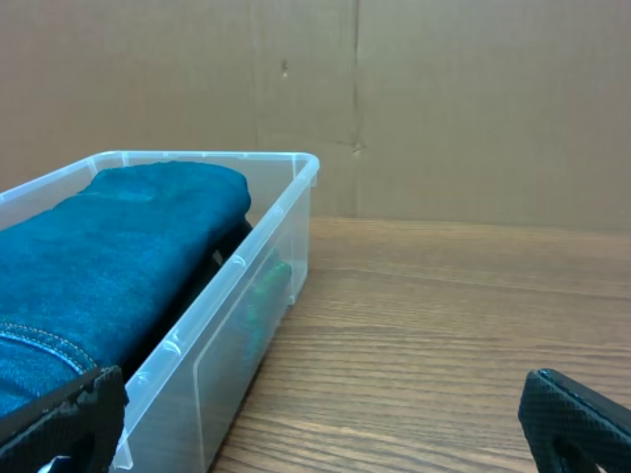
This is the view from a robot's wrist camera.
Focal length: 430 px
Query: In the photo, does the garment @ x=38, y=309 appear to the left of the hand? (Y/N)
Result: Y
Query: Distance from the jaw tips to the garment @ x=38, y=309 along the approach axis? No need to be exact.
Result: 0.13 metres along the approach axis.
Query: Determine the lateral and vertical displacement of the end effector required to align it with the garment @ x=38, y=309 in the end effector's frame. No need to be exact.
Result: Move the gripper 0.16 metres to the left and 0.07 metres down.
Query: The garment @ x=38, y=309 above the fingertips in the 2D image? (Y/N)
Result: Y.
